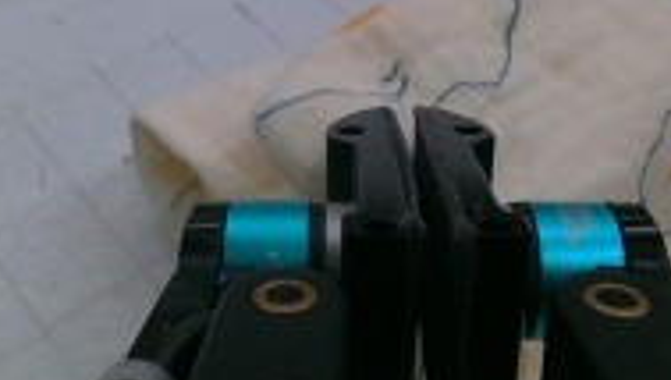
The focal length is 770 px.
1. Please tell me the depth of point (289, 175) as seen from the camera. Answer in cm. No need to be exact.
~13 cm.
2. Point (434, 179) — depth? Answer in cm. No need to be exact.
~9 cm.
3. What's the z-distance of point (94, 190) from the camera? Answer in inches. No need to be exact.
~6 in.
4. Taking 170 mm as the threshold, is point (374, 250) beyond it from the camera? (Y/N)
N.
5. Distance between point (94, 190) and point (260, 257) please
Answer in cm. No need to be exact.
~8 cm.
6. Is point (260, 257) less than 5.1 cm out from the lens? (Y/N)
N.
